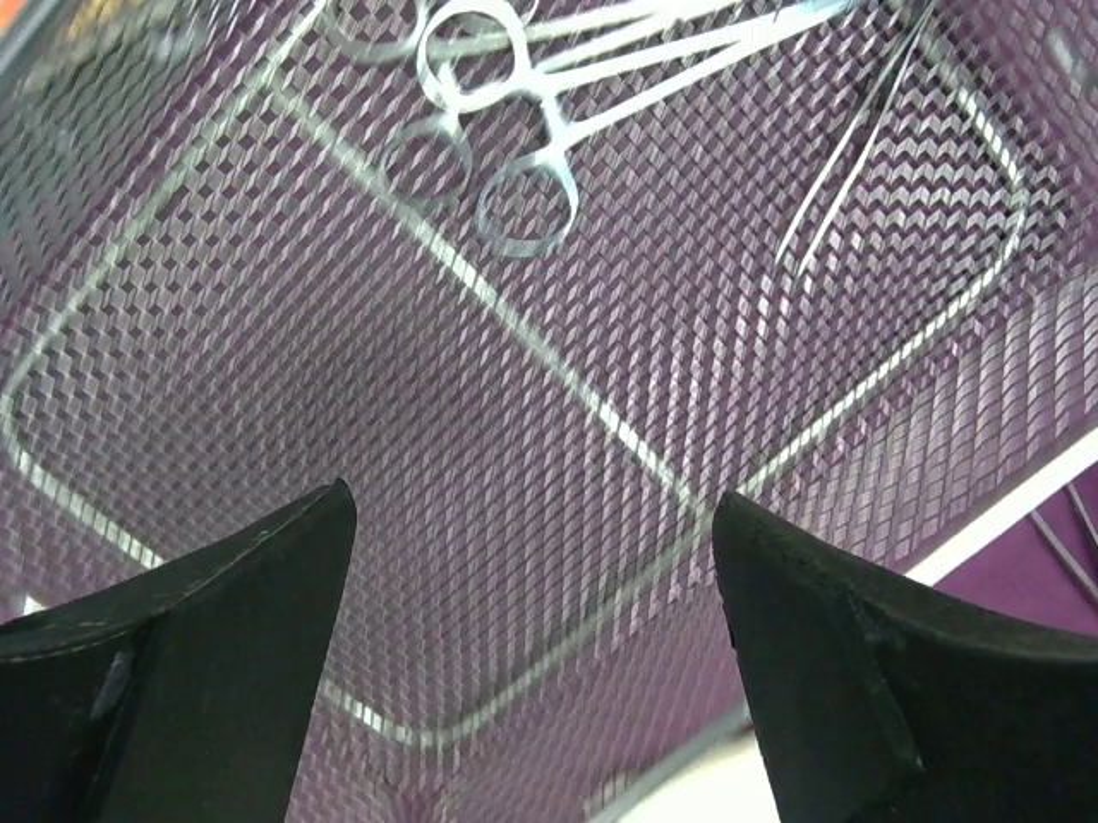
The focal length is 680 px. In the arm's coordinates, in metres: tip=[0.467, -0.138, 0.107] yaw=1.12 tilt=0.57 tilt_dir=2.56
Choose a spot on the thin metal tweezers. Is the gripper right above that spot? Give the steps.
Thin metal tweezers: pixel (1073, 566)
Going straight down, the gripper lands at: (512, 394)
Offset right in the image ~ 0.226 m
Offset up in the image ~ -0.076 m
Image right, in the arm's axes = (cos(yaw), sin(yaw)) = (cos(1.12), sin(1.12)) = (0.436, 0.900)
Image up, in the arm's axes = (-sin(yaw), cos(yaw)) = (-0.900, 0.436)
Move = offset right * image right + offset up * image up = 0.226 * (0.436, 0.900) + (-0.076) * (-0.900, 0.436) = (0.167, 0.170) m
Goal = tip + move = (0.467, -0.138) + (0.167, 0.170) = (0.634, 0.032) m
Distance to move = sqrt(0.167**2 + 0.170**2) = 0.238 m
Lined up (within 0.02 m)? 0.238 >= 0.02, so no
